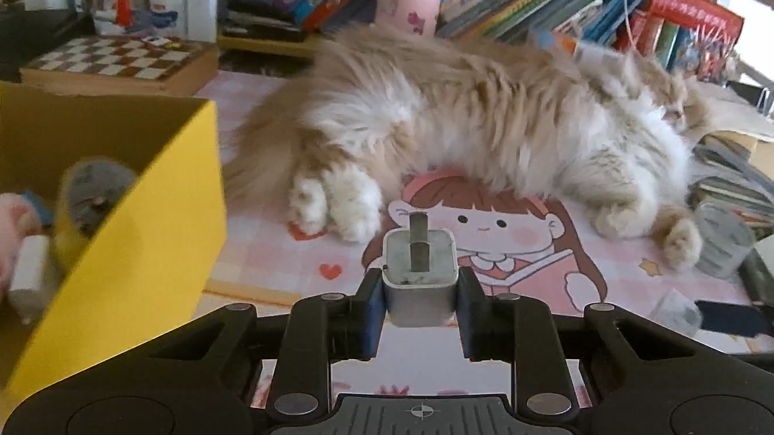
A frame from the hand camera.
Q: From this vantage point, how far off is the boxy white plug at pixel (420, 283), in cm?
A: 11.7 cm
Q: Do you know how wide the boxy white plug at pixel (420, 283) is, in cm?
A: 2.2 cm
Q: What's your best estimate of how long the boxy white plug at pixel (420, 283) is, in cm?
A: 3.5 cm
